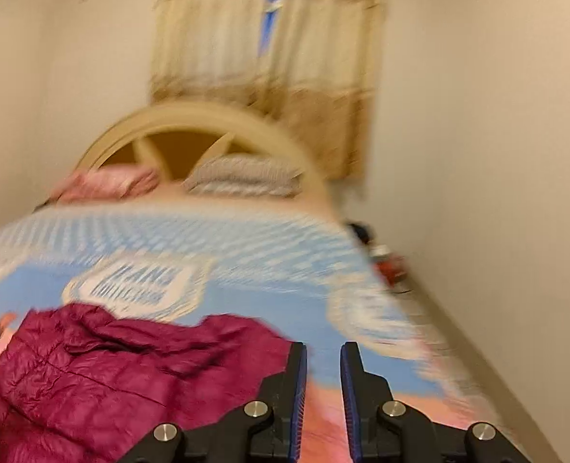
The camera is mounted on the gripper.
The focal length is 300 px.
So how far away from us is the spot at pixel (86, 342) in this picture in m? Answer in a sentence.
Looking through the camera, the spot at pixel (86, 342) is about 0.34 metres away.
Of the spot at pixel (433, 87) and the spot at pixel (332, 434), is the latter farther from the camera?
no
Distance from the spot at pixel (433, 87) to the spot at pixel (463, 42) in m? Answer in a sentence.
In the real scene, the spot at pixel (463, 42) and the spot at pixel (433, 87) are separated by 0.41 metres, point to point.
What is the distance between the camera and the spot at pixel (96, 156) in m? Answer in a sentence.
The range from the camera to the spot at pixel (96, 156) is 1.72 metres.
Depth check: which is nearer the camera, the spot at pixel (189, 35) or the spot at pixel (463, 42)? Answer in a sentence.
Looking at the spot at pixel (189, 35) and the spot at pixel (463, 42), the camera sits closer to the spot at pixel (463, 42).
